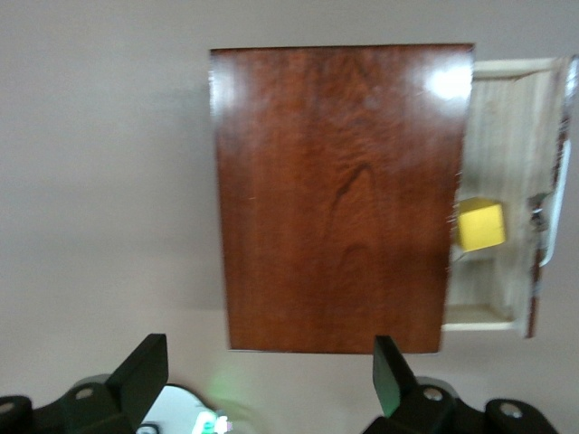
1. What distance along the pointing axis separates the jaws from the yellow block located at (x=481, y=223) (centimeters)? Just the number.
25.2
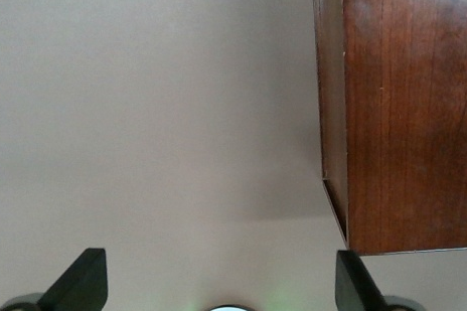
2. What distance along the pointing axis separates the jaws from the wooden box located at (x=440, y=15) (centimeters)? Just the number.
22.4
